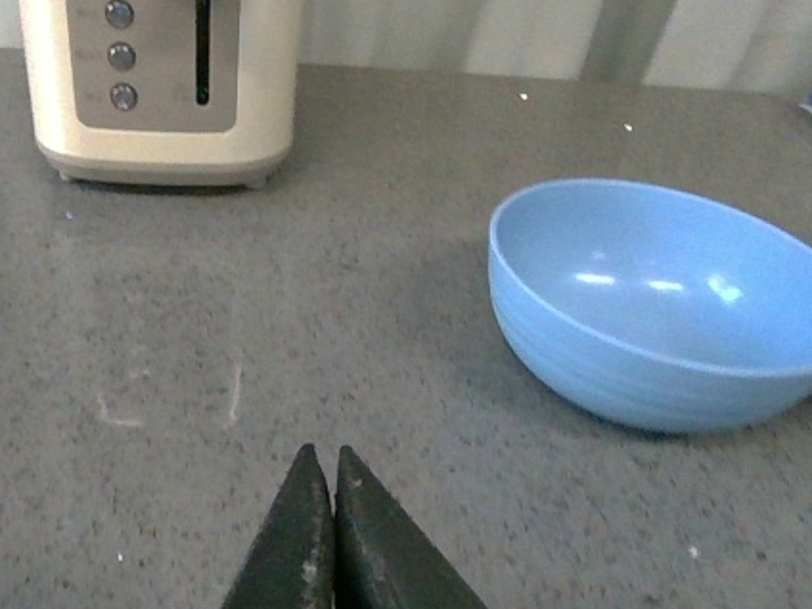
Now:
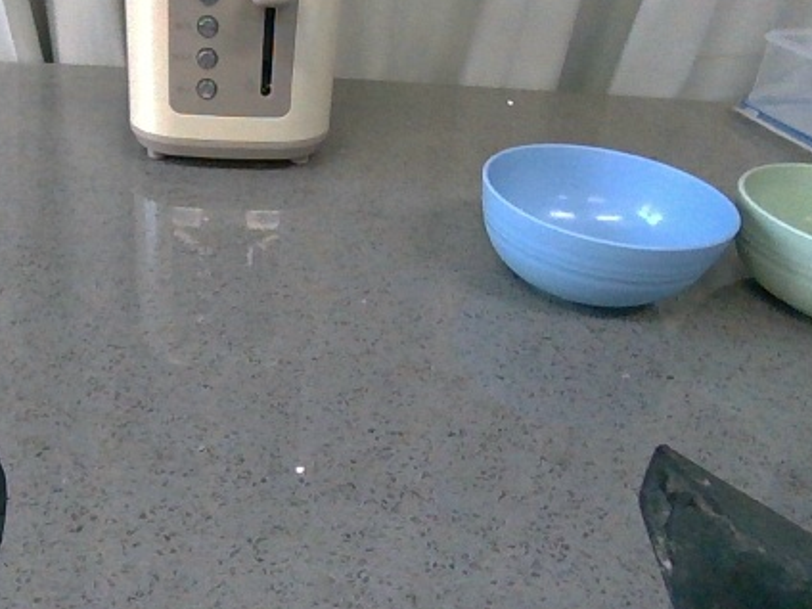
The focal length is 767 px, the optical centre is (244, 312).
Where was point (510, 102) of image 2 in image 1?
[524, 96]
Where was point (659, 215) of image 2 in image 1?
[738, 289]
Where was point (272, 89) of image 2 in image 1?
[211, 96]
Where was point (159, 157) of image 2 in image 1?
[73, 181]
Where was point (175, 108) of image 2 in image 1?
[84, 121]
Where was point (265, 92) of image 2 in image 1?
[201, 101]
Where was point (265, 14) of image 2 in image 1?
out of view
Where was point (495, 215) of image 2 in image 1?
[506, 299]
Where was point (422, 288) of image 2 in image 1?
[401, 391]
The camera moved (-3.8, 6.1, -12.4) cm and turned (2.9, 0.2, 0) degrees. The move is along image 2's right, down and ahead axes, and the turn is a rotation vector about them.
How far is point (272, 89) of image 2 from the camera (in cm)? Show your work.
In image 1: (211, 96)
Lens distortion: small
With the camera's turn undone = (211, 96) rotated by (-2.9, -0.2, 0) degrees = (209, 137)
Parallax in x = 209 - 272 = -63 px
Pixels from centre = 209 - 244 = -35 px
Depth = (focal length × move right - pixels from centre × move ahead) / parallax = (767 × (-3.8) - (-35) × (-12.4)) / (-63) = (-2914.6 - 434) / (-63) = -3348.6 / (-63) = 53.2 cm
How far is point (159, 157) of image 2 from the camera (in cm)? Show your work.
In image 1: (73, 181)
Lens distortion: small
With the camera's turn undone = (73, 181) rotated by (-2.9, -0.2, 0) degrees = (71, 221)
Parallax in x = 71 - 159 = -88 px
Pixels from centre = 71 - 244 = -173 px
Depth = (focal length × move right - pixels from centre × move ahead) / parallax = (767 × (-3.8) - (-173) × (-12.4)) / (-88) = (-2914.6 - 2145.2) / (-88) = -5059.8 / (-88) = 57.5 cm
